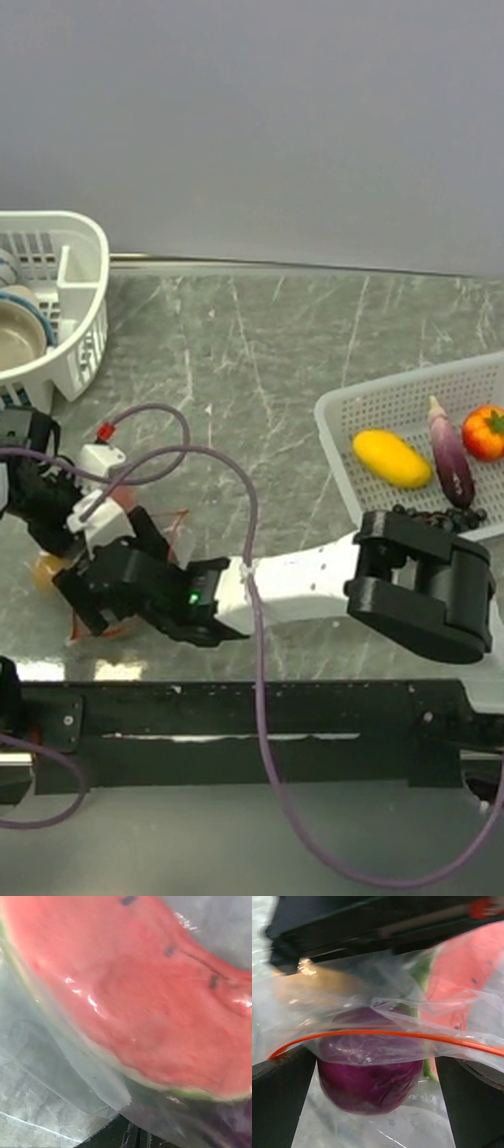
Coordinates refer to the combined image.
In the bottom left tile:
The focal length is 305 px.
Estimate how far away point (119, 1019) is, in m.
0.12
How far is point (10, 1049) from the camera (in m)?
0.14
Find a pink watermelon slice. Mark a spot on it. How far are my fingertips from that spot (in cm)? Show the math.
Where the fingertips would meet: pixel (145, 1100), depth ≈ 14.9 cm
Pink watermelon slice: pixel (159, 1008), depth ≈ 12.5 cm
Forward = object depth - fingertip depth = 12.5 - 14.9 = -2.4 cm
Right of the fingertips ≈ 0.6 cm
Down from the fingertips ≈ -4.1 cm
Straight-line distance = √(forward² + right² + down²) = √((-2.4)² + 0.6² + (-4.1)²) = 4.8 cm
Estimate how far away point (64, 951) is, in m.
0.11
